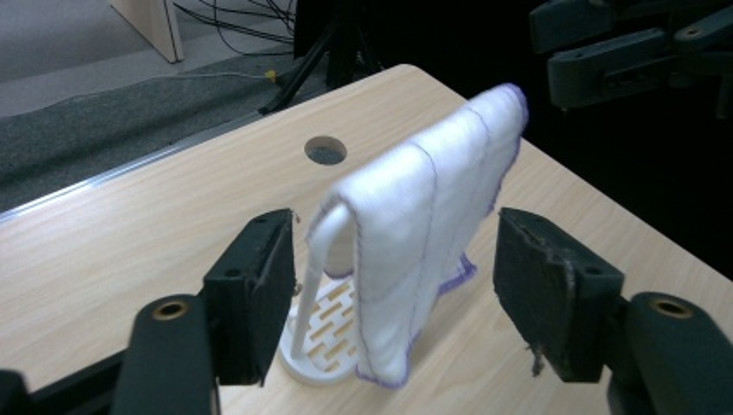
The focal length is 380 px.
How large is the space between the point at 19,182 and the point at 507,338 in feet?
4.25

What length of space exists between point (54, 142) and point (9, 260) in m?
1.10

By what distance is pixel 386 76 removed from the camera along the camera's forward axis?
1.835ft

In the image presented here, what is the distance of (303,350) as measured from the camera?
25.4 cm

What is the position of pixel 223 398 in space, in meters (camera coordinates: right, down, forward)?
(-0.100, 0.134, 0.261)

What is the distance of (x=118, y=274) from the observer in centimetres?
30.2

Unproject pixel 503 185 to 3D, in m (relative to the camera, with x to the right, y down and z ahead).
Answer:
(0.166, -0.027, 0.455)

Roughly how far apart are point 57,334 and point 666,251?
595mm

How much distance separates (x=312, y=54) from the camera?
53.35 inches

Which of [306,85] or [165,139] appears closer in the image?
[165,139]

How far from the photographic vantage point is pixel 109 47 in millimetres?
1462

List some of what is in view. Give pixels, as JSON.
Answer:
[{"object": "cloth", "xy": [433, 208]}]

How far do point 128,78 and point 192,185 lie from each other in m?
1.31

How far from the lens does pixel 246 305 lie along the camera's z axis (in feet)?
0.20

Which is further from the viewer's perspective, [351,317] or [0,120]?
[0,120]

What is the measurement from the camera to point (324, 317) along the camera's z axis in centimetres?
30.0

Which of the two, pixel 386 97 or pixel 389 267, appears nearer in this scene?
pixel 389 267

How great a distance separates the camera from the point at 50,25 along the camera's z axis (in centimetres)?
147.9
